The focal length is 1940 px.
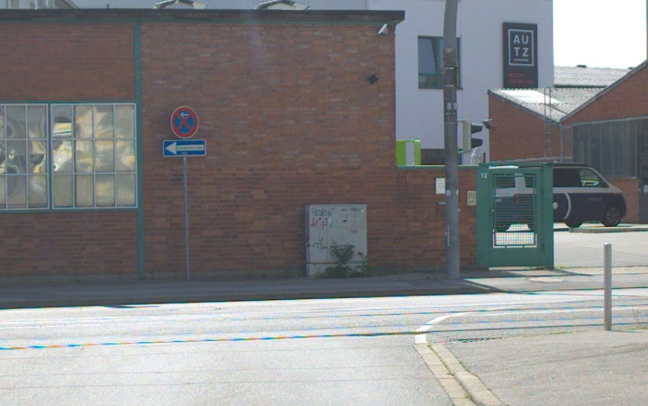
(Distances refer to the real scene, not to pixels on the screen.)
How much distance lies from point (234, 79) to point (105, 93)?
2.47 m

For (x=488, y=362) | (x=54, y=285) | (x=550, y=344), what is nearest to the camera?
(x=488, y=362)

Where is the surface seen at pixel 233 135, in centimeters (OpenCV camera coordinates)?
(-172, -127, 3691)

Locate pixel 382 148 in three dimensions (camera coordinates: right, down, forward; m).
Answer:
(1.13, -1.05, 37.55)

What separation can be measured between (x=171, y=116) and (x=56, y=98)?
219 cm

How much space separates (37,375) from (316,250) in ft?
67.2

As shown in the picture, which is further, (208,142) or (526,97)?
(526,97)

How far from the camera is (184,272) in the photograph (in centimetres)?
3676

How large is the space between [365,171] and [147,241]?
445 cm

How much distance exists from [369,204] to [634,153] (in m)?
26.3

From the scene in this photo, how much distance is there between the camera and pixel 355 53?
37424 millimetres

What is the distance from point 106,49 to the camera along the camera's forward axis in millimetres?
36401

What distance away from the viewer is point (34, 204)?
3609 cm

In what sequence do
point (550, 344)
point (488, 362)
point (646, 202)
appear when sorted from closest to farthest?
point (488, 362) → point (550, 344) → point (646, 202)

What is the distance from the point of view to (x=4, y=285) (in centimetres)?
3567

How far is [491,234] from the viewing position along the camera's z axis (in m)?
38.0

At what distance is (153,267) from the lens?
3662 cm

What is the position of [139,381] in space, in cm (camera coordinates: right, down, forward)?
(-154, 148, 1619)

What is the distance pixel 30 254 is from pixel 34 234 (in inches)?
14.5

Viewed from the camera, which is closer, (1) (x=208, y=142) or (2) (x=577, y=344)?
(2) (x=577, y=344)

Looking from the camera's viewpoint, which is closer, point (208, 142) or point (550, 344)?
point (550, 344)

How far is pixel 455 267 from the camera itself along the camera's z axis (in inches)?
1492

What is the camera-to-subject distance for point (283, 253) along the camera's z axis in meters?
37.1
